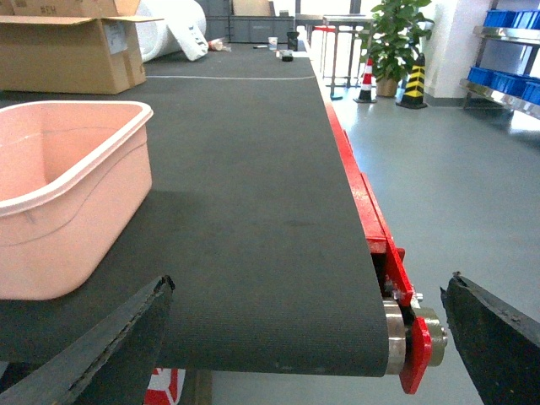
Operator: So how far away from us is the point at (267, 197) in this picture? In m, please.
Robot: 0.596 m
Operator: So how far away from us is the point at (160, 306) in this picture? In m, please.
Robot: 0.096 m
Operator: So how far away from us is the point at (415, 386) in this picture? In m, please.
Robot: 0.376 m
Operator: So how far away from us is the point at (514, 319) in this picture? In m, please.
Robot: 0.076 m
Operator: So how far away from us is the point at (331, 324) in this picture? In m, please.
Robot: 0.373 m
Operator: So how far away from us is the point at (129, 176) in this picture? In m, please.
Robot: 0.488 m
